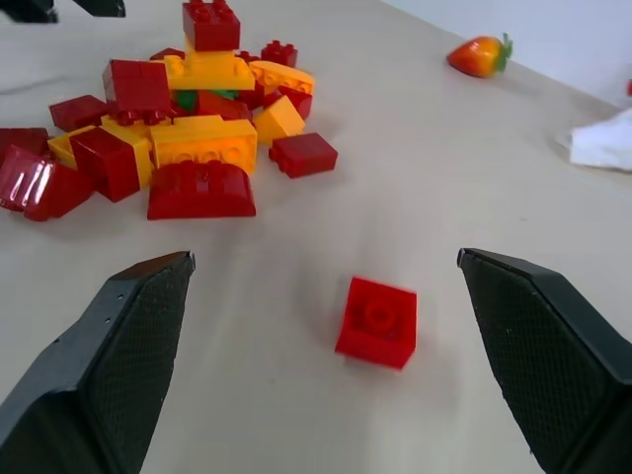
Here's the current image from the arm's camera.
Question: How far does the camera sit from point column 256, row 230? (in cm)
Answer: 23.1 cm

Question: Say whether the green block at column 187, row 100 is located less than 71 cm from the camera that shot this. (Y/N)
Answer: Y

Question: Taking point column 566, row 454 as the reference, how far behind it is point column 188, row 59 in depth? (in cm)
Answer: 21.1 cm

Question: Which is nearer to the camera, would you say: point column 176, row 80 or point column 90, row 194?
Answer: Point column 90, row 194

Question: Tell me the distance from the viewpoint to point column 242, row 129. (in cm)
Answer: 24.9 cm

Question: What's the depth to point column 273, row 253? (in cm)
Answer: 22.0 cm

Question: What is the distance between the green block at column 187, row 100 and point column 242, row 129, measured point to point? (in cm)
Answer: 6.7 cm

